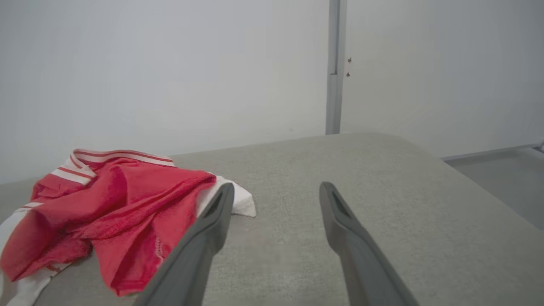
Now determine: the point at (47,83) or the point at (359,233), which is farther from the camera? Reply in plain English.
Ranking the point at (47,83) and the point at (359,233) by depth, the farther comes out as the point at (47,83).
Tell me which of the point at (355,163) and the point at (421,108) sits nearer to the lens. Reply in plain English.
From the camera's viewpoint, the closer of the point at (355,163) and the point at (421,108) is the point at (355,163).
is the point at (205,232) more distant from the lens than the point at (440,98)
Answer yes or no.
No
